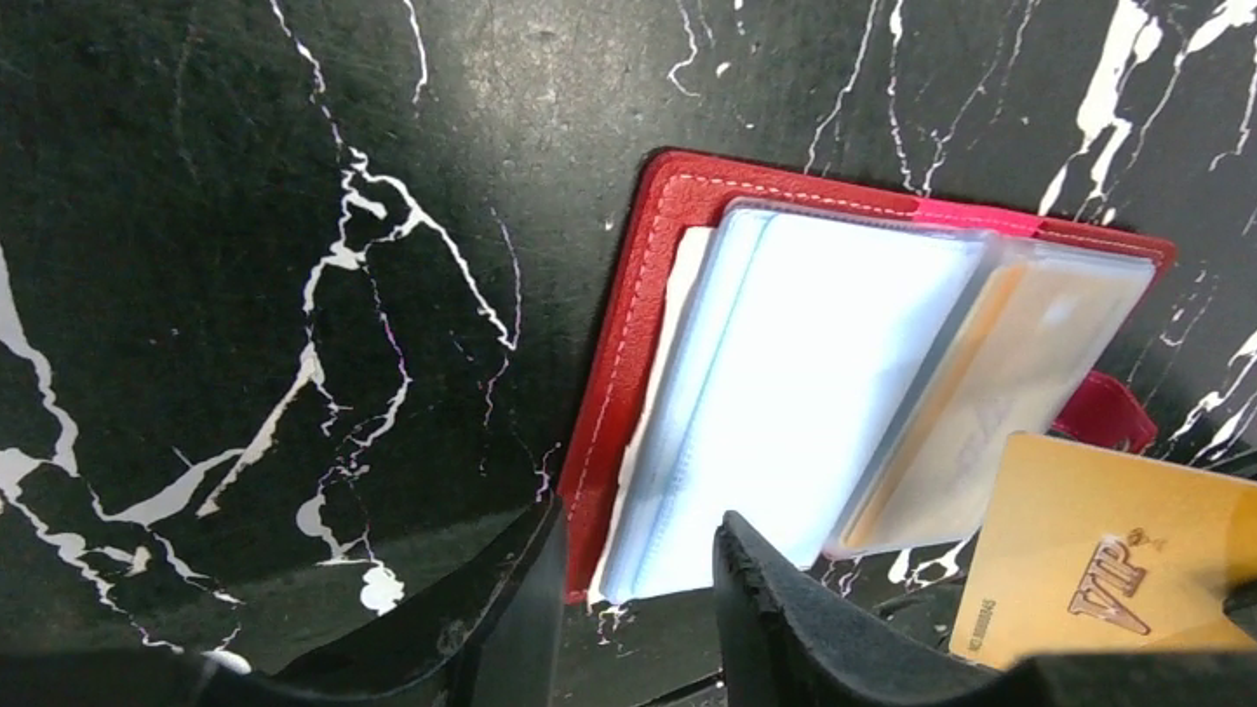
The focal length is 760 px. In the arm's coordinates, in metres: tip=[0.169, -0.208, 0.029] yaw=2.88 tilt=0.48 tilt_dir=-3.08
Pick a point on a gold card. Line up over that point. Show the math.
Gold card: at (1123, 535)
Spot straight below the gripper: (613, 482)
Gap right in the picture ~ 0.083 m
Gap up in the picture ~ -0.001 m
Picture right, in the arm's axes = (cos(yaw), sin(yaw)) = (cos(2.88), sin(2.88)) = (-0.966, 0.259)
Picture up, in the arm's axes = (-sin(yaw), cos(yaw)) = (-0.259, -0.966)
Move = gap right * picture right + gap up * picture up = 0.083 * (-0.966, 0.259) + (-0.001) * (-0.259, -0.966) = (-0.080, 0.022) m
Target = tip + move = (0.169, -0.208) + (-0.080, 0.022) = (0.089, -0.186) m
Distance to move = sqrt((-0.080)**2 + 0.022**2) = 0.083 m
Lined up to begin with (within 0.02 m)? 0.083 >= 0.02, so no
